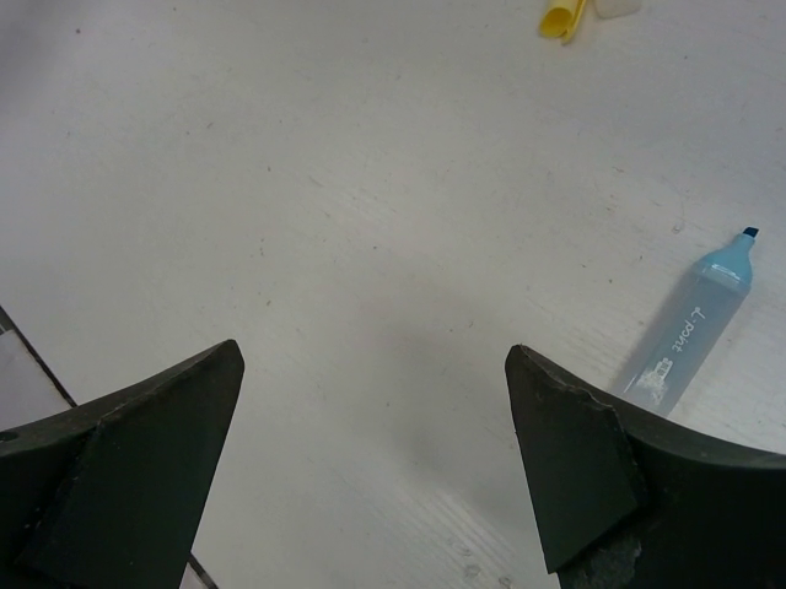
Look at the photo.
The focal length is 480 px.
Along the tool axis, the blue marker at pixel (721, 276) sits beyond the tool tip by 5.5 centimeters.
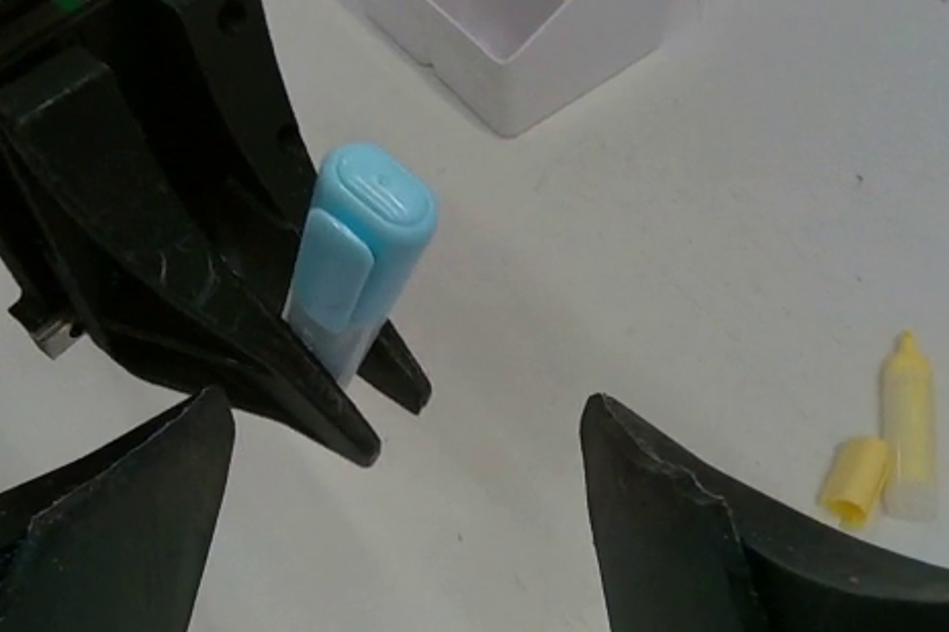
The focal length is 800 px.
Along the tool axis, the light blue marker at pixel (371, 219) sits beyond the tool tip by 2.1 centimeters.
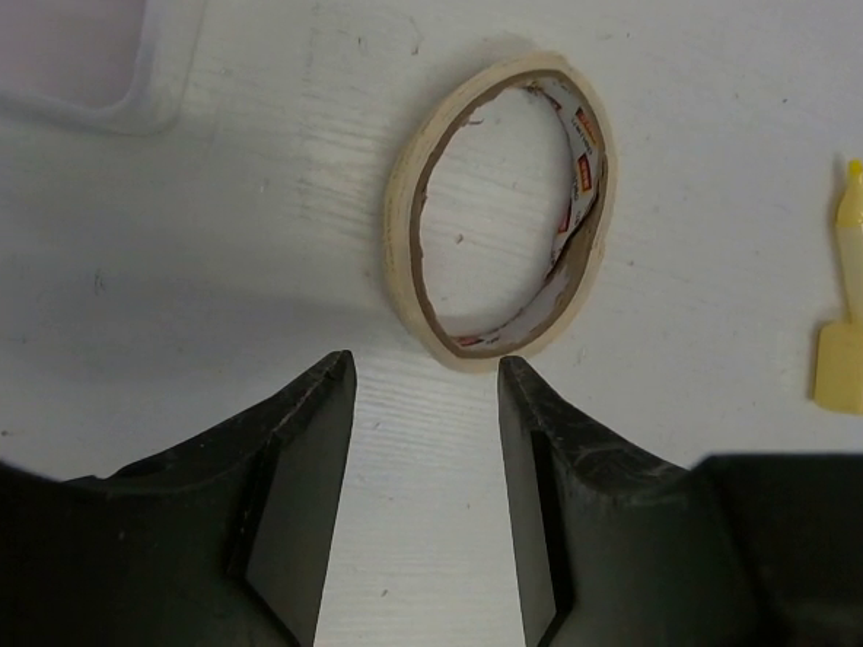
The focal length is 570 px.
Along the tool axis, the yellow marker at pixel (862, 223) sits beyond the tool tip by 10.1 centimeters.
